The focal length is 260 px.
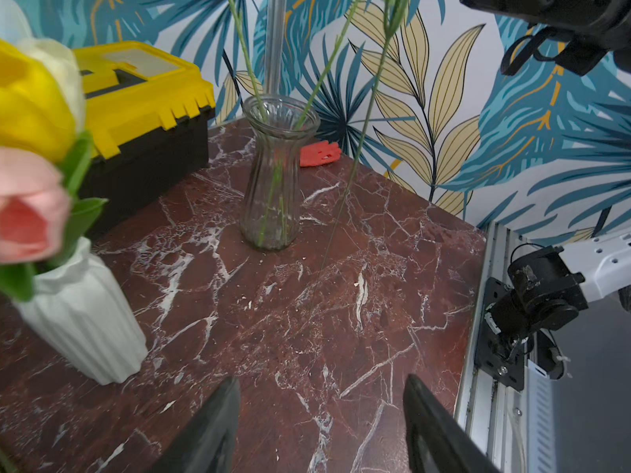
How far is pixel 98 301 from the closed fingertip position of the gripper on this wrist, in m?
0.217

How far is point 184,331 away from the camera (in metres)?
0.354

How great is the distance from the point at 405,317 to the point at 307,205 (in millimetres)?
286

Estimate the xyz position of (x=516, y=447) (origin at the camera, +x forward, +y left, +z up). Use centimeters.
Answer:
(34.1, -26.2, -25.8)

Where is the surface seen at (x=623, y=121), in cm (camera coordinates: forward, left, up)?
(47.7, -56.8, 19.8)

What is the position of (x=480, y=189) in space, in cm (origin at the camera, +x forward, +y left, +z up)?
(66.8, -42.0, 11.3)

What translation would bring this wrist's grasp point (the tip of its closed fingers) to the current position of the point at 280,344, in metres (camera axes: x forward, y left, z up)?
(0.273, 0.050, -0.091)

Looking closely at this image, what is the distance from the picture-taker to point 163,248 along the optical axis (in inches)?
16.91

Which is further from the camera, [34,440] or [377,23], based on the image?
[377,23]

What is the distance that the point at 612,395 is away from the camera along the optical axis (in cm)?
42.0

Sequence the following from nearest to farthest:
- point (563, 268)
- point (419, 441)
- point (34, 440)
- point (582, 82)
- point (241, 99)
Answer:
1. point (419, 441)
2. point (34, 440)
3. point (563, 268)
4. point (582, 82)
5. point (241, 99)

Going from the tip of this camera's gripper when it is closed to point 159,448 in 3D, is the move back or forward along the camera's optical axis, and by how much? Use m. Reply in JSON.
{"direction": "forward", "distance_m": 0.179}

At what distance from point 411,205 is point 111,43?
2.180ft

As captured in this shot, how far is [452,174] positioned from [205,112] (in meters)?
0.596

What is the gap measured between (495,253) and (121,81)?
778mm

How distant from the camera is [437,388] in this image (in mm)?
374

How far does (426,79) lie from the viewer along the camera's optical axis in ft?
2.008

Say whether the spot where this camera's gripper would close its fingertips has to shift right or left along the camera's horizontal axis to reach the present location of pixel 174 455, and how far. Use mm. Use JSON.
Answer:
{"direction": "left", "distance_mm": 35}

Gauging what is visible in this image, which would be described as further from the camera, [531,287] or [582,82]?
[582,82]

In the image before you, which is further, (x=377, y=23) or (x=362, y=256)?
(x=377, y=23)

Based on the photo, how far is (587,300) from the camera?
34.6 cm

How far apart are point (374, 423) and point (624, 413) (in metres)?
0.416

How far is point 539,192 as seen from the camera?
604 millimetres

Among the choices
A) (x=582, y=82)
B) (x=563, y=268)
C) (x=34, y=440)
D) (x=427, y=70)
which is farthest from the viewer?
(x=427, y=70)

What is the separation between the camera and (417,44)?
1.925ft

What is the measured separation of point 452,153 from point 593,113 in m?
0.251

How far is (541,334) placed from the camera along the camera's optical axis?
1.527ft
